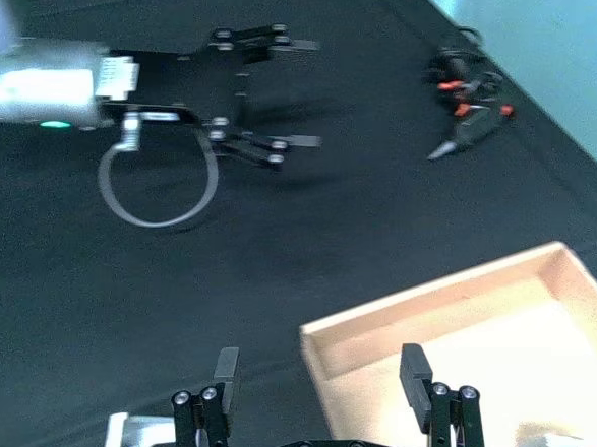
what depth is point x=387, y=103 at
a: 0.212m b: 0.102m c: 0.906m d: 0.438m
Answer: d
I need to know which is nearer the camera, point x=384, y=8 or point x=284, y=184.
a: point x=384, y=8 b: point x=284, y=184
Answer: b
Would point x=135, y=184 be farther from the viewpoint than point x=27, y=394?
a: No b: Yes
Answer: b
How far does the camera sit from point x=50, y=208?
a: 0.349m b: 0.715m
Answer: a
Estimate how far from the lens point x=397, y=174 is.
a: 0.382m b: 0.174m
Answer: a
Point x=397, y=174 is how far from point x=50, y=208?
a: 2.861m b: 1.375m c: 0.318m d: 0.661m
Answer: c
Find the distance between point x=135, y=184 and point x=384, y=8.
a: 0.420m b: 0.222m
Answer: a
